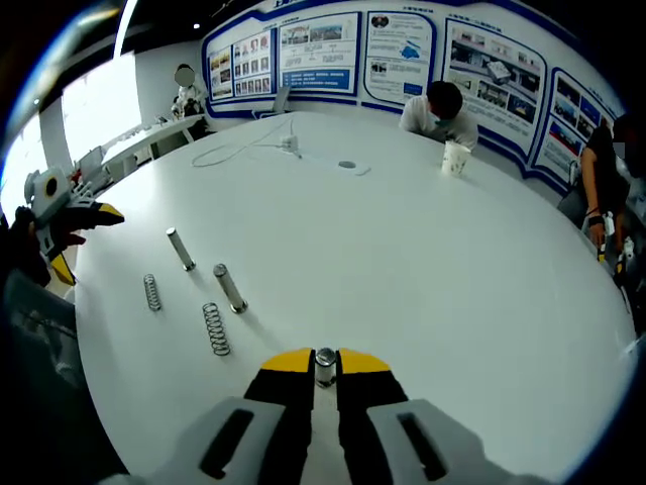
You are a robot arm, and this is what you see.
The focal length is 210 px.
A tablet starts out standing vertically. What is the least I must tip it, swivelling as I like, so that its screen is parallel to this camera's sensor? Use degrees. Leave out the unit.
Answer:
43
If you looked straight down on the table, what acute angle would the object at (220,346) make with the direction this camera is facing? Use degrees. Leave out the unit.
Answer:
29
